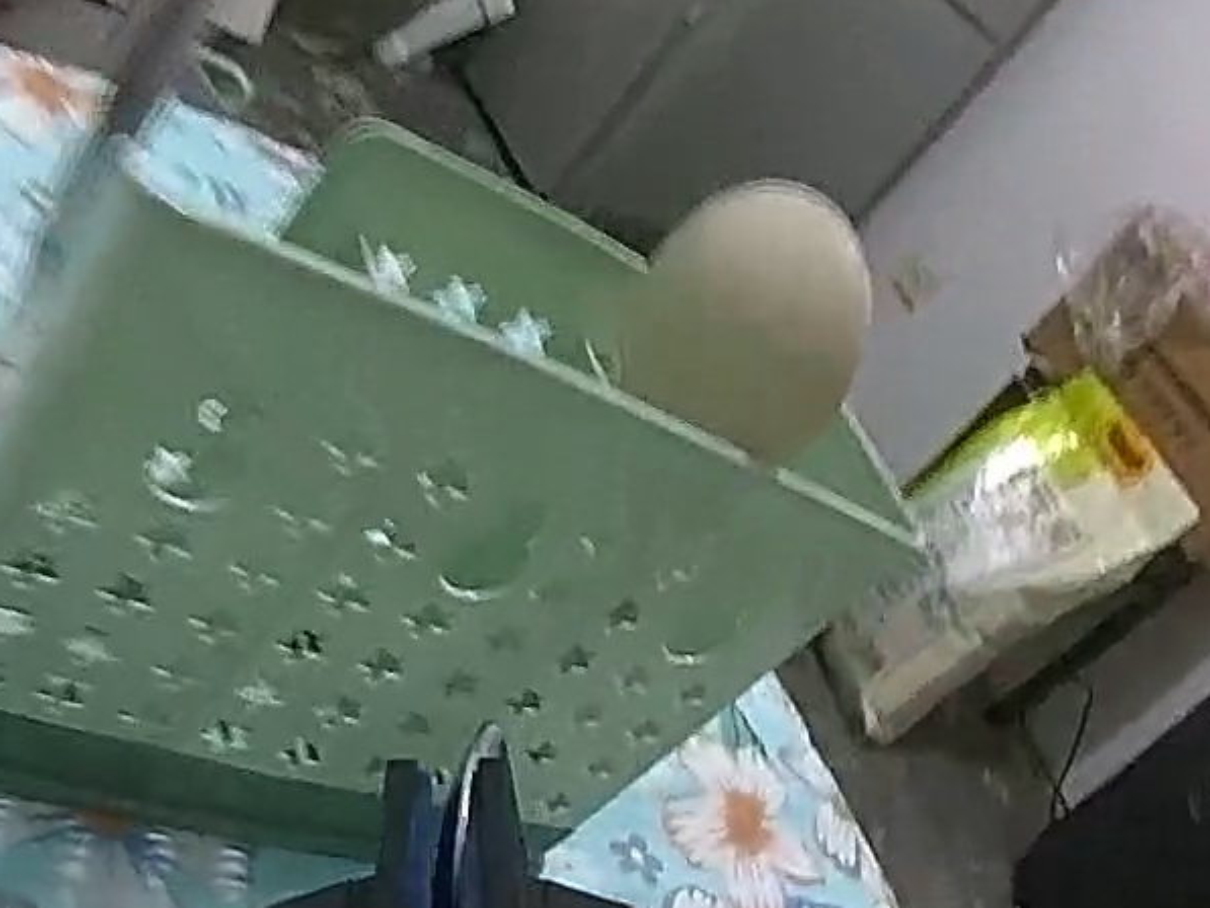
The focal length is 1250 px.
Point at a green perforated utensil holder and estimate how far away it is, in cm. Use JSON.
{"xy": [300, 507], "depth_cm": 20.9}
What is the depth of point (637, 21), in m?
2.004
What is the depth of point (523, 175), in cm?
217.7
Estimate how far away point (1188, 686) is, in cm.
169.3
